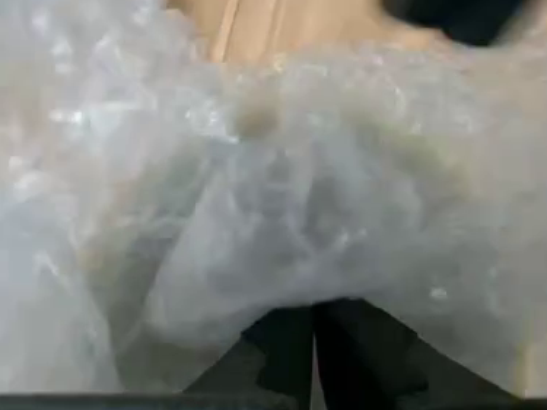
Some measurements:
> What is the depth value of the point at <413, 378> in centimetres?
about 6.1 cm
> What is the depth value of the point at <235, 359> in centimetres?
about 6.6 cm
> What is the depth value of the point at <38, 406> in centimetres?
about 3.4 cm
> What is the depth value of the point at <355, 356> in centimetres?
about 7.2 cm
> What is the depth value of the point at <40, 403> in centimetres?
about 3.4 cm
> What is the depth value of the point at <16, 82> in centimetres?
about 19.4 cm
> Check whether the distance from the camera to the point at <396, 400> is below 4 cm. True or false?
false
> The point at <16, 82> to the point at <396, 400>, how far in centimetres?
about 19.8 cm
